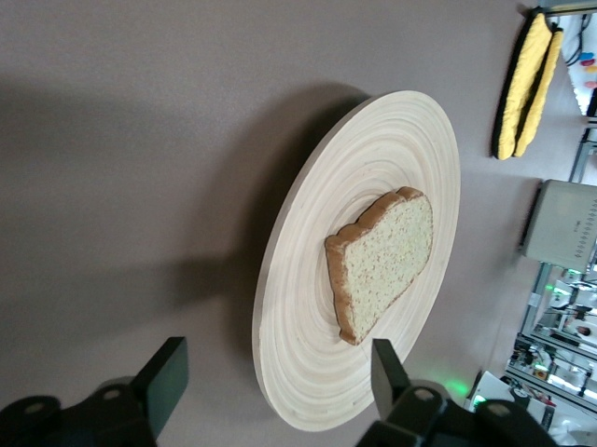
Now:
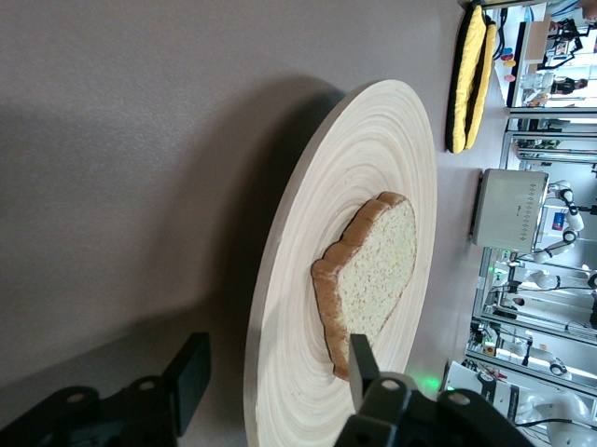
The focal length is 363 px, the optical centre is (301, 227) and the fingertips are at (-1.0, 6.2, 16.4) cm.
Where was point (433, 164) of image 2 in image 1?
[456, 167]
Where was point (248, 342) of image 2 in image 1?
[259, 280]
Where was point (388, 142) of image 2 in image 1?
[409, 143]
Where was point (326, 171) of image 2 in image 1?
[342, 162]
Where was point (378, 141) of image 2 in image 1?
[398, 141]
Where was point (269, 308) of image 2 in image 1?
[278, 259]
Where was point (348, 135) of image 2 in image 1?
[365, 134]
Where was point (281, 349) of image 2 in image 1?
[290, 299]
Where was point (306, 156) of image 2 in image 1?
[320, 147]
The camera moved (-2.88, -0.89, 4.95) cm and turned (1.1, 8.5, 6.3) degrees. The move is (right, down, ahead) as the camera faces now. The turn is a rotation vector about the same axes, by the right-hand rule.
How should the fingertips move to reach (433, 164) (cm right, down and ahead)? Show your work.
In image 1: (456, 167)
Lens distortion: small
With the camera's turn undone = (456, 167) rotated by (-1.1, -8.5, -6.3) degrees = (389, 164)
Parallax in x = 389 - 433 = -44 px
Pixels from centre = 389 - 301 = 88 px
Depth = (focal length * move right - pixels from centre * move ahead) / parallax = (363 * (-2.88) - 88 * 4.95) / (-44) = (-1045.44 - 435.6) / (-44) = -1481.04 / (-44) = 33.7 cm
Right of the camera = (x - centre x) * depth / focal length = (433 - 301) * 33.7 / 363 = 12.3 cm
Down from the camera = (y - centre y) * depth / focal length = (164 - 227) * 33.7 / 363 = -5.8 cm
From the fingertips = (right, down, depth) - fingertips = (12.3, -5.8, 33.7) - (-1.0, 6.2, 16.4) = (13.3, -12.0, 17.3) cm
Between the fingers? no
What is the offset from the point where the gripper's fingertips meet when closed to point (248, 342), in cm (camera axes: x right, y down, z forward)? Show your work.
In image 1: (259, 280)
Lens distortion: small
With the camera's turn undone = (259, 280) rotated by (-1.1, -8.5, -6.3) degrees = (210, 296)
Parallax in y = 296 - 342 = -46 px
Pixels from centre = 296 - 227 = 69 px
Depth = (focal length * move down - pixels from centre * move ahead) / parallax = (363 * (-0.89) - 69 * 4.95) / (-46) = (-323.07 - 341.55) / (-46) = -664.62 / (-46) = 14.4 cm
Right of the camera = (x - centre x) * depth / focal length = (248 - 301) * 14.4 / 363 = -2.1 cm
Down from the camera = (y - centre y) * depth / focal length = (342 - 227) * 14.4 / 363 = 4.6 cm
From the fingertips = (right, down, depth) - fingertips = (-2.1, 4.6, 14.4) - (-1.0, 6.2, 16.4) = (-1.1, -1.6, -2.0) cm
Between the fingers? maybe
